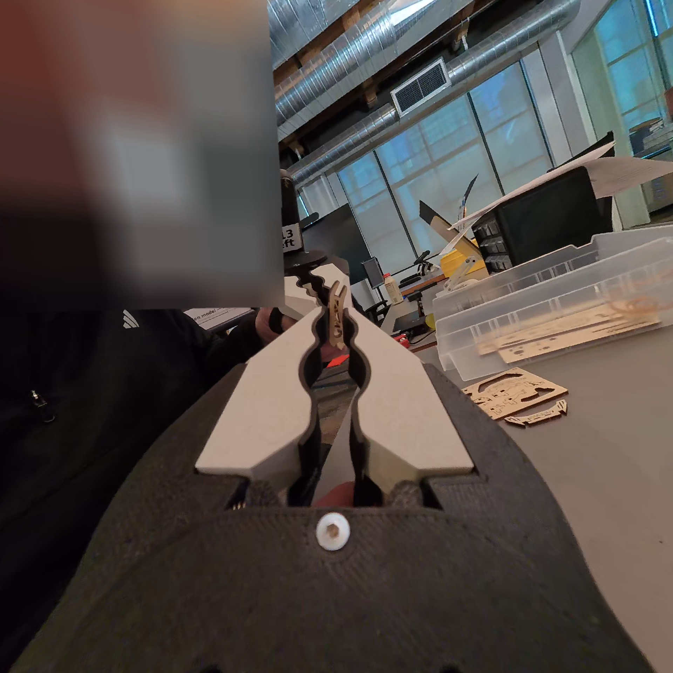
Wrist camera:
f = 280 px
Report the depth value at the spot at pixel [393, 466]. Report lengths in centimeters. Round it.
I'd say 7 cm.
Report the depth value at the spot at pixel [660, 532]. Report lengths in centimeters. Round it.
I'd say 15 cm.
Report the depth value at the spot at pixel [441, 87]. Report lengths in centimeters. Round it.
I'd say 356 cm.
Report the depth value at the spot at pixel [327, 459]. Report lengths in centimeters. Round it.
I'd say 37 cm.
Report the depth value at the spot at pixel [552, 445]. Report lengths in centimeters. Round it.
I'd say 24 cm.
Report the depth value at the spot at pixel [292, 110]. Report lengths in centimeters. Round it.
I'd say 285 cm.
